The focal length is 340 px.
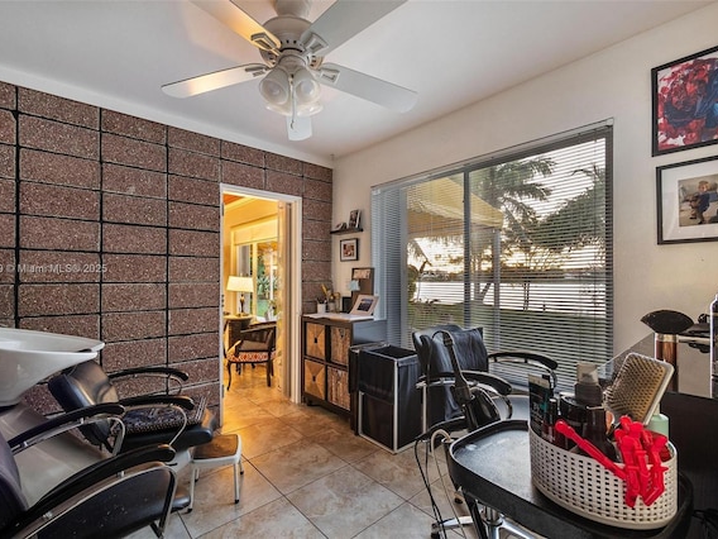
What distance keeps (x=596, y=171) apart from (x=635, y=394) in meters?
1.77

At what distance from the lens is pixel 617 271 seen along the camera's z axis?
6.60 feet

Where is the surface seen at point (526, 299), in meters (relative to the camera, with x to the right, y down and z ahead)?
(1.17, 0.21, 2.42)

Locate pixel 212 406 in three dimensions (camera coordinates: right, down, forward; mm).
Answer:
(-1295, 1213, 2975)

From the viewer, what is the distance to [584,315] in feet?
7.06

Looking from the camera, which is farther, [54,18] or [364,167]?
[364,167]

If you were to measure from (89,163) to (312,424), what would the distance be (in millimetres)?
2750

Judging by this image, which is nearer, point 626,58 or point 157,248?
point 626,58

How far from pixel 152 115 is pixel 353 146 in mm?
1798

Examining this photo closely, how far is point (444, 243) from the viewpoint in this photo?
9.77ft

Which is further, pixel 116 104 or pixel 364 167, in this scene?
pixel 364 167

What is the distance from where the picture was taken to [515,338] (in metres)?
2.48

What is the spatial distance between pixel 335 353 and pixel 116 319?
1.80 m

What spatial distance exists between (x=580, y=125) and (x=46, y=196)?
353 cm

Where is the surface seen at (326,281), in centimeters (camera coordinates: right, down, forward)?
(-37, 14, 386)

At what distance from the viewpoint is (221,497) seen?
2.04 metres

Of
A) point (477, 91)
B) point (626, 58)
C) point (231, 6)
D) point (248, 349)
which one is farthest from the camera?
point (248, 349)

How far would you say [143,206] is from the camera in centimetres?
267

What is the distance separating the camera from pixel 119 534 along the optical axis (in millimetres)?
1219

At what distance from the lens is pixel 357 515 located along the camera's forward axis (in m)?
1.90

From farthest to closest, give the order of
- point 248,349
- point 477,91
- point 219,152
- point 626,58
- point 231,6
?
point 248,349, point 219,152, point 477,91, point 626,58, point 231,6

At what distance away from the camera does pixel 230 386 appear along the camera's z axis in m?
4.07

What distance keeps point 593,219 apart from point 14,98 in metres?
3.77
